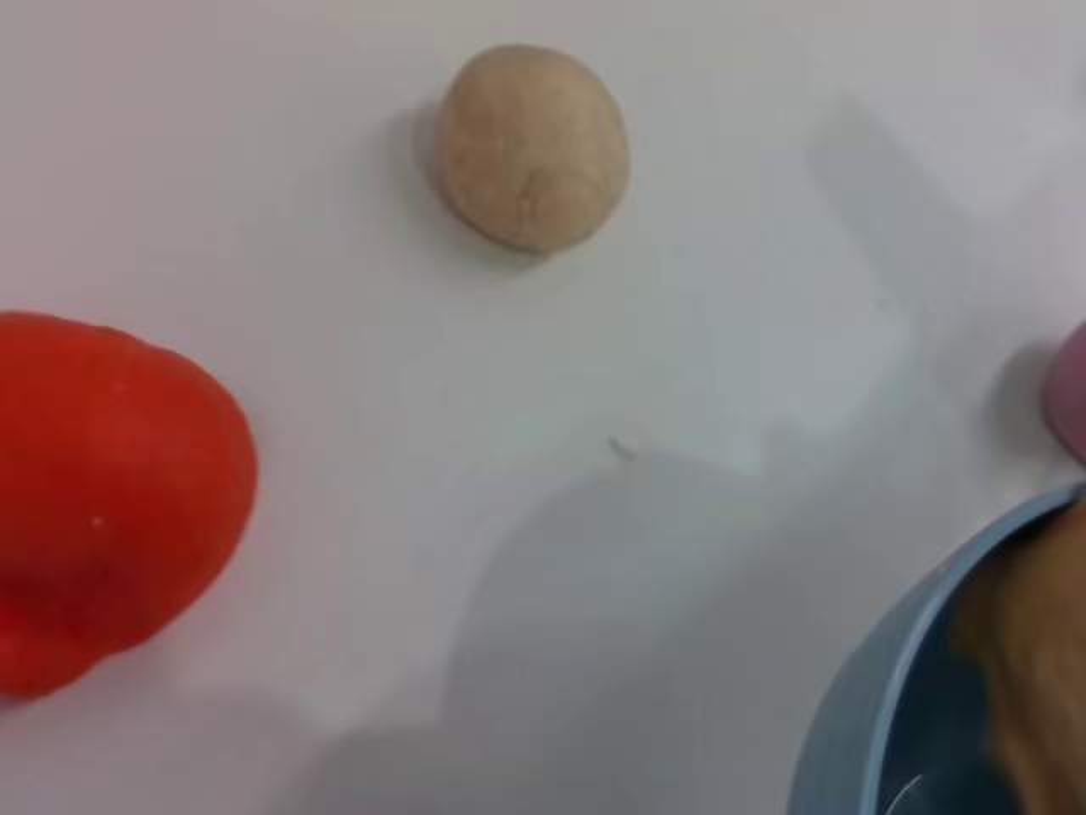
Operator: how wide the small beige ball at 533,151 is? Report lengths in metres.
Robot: roughly 0.059 metres
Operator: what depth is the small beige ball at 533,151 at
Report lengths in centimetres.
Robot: roughly 29.6 centimetres
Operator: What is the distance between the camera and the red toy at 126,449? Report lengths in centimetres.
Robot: roughly 21.1 centimetres
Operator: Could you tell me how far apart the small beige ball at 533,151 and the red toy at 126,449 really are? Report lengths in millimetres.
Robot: roughly 144 millimetres
